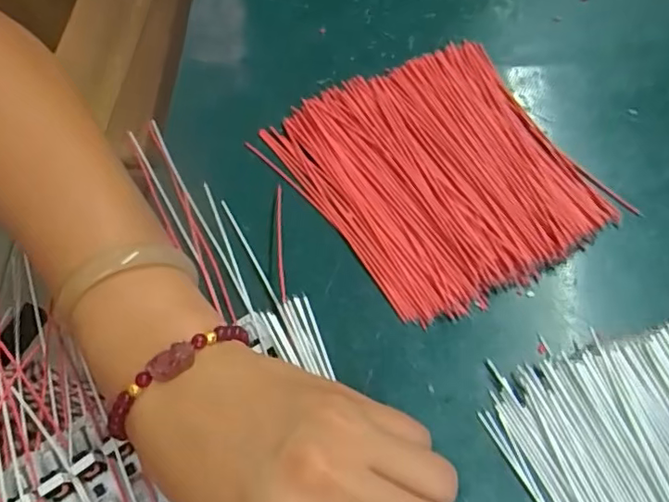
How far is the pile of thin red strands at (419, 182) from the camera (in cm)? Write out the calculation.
Edge pixels: (350, 78), (530, 281)
Real size ≈ 15.1 cm
Size in the image = √((530 - 350)² + (281 - 78)²) = 271 px
Focal length ≈ 560 px
Distance = focal length × real size / size in the image = 560 × 15.1 / 271 = 31.2 cm
